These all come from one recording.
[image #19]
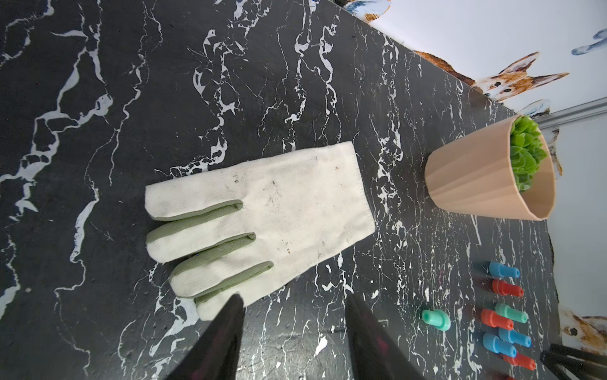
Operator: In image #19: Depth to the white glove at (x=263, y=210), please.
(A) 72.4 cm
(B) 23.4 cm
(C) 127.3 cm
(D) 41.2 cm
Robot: B
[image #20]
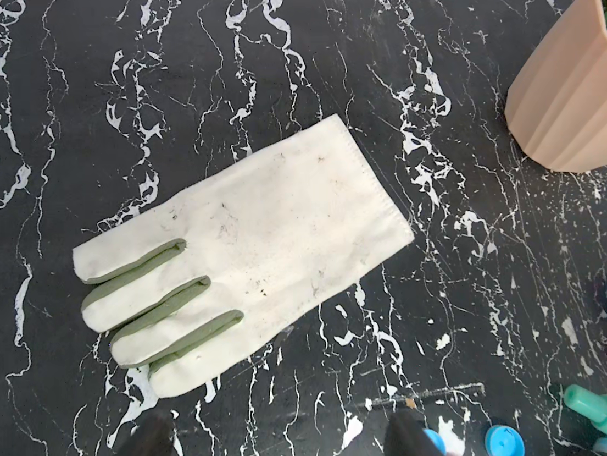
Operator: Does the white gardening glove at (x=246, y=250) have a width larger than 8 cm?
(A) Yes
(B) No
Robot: A
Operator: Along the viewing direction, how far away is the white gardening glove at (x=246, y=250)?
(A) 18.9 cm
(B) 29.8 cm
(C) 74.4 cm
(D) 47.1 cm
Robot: B
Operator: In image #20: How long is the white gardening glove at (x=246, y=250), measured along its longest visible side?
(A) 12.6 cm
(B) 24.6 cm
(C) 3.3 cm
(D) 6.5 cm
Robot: B
